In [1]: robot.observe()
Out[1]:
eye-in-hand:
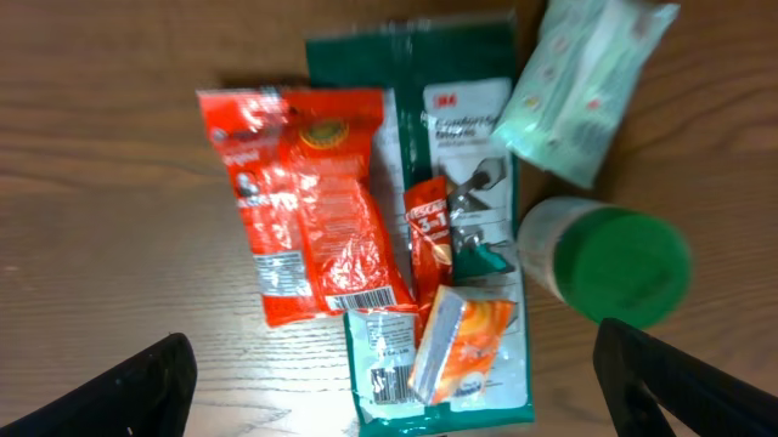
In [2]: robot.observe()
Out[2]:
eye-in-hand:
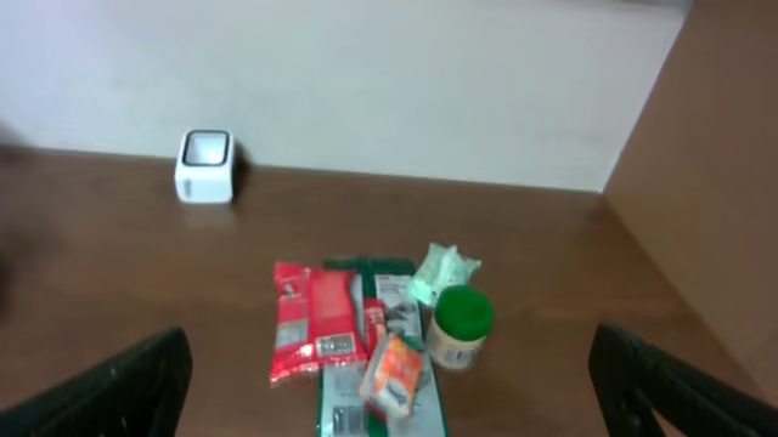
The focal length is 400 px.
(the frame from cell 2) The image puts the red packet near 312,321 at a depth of 480mm.
